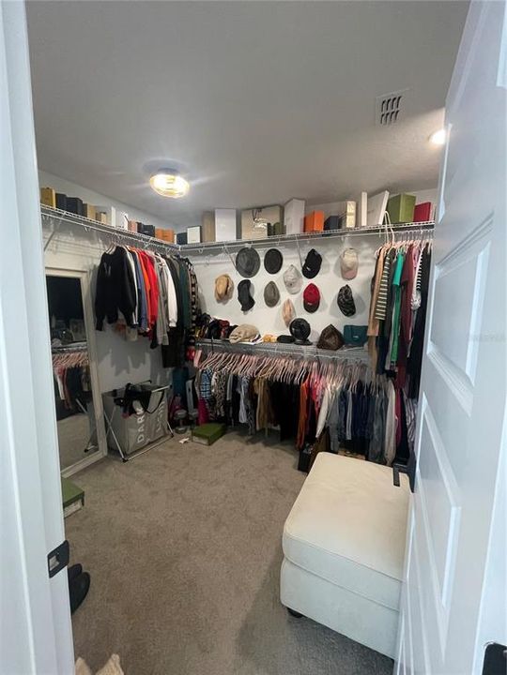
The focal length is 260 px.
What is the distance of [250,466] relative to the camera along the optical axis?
2.44 metres

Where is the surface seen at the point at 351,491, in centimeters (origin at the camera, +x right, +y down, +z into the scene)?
(49, 77, 132)

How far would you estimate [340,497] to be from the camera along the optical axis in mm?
1285

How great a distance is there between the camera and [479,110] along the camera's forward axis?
0.44 m

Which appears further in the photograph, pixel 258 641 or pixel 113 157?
pixel 113 157

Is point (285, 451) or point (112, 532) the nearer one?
point (112, 532)

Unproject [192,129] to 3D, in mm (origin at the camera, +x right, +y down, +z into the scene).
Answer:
(-376, -1291, 1645)

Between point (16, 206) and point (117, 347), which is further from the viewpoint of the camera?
point (117, 347)

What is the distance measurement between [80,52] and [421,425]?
2036 millimetres

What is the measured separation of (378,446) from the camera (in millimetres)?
2232

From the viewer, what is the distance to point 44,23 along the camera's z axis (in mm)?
1044

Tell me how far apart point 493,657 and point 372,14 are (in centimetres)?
173

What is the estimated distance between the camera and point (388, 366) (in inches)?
81.8

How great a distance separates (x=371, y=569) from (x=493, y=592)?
0.97 metres

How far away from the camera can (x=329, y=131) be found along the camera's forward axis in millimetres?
1641

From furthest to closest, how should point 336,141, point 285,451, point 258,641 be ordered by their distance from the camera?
point 285,451
point 336,141
point 258,641

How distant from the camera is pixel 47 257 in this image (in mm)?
2262

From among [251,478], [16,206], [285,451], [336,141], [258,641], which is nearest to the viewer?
[16,206]

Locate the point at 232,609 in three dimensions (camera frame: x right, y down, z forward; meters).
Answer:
(-0.10, 1.34, 1.30)

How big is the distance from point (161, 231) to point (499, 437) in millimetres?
3399

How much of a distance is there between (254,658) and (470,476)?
144 cm

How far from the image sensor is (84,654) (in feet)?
3.73

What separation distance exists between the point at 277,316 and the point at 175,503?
204 centimetres
